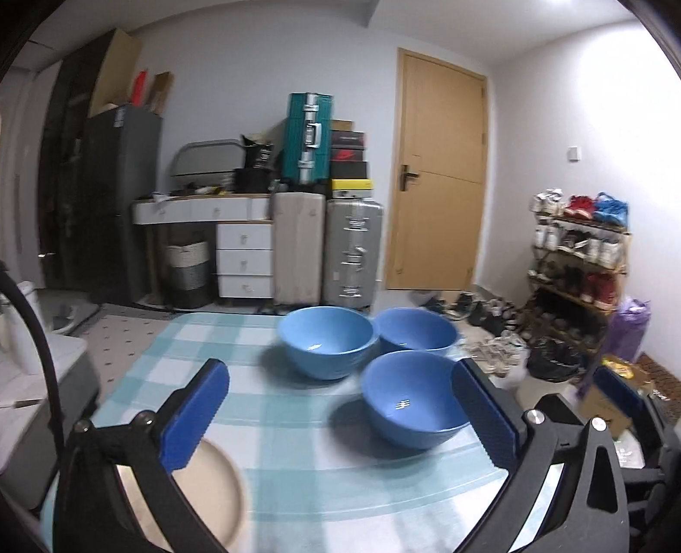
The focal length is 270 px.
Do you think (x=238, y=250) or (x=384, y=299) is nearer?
(x=238, y=250)

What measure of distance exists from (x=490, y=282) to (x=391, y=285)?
953mm

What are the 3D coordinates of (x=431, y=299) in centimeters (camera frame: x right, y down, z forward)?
(64.3, 15.8, 179.4)

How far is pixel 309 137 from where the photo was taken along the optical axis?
141.5 cm

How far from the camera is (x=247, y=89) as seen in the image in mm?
1600

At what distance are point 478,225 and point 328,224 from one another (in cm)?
152.2

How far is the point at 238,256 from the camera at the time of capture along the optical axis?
1531 mm

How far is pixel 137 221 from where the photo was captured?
134.2cm

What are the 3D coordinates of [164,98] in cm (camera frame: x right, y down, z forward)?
(-144.8, -148.5, 145.5)

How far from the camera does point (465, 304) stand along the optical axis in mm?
1817

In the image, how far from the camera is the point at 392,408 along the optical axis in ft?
1.193

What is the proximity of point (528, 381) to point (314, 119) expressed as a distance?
176.3cm

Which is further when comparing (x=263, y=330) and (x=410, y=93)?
(x=410, y=93)

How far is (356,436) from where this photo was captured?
0.318 m

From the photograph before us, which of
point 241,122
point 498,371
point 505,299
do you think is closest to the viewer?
point 498,371

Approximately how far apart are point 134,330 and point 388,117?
92.05 inches

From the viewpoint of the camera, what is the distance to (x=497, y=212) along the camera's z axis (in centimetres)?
207.5

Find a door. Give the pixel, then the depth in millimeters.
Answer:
(437, 177), 2038 millimeters

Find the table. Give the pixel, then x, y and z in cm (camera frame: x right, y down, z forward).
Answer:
(298, 471), at (-5.0, 23.5, 25.5)

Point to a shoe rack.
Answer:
(580, 264)
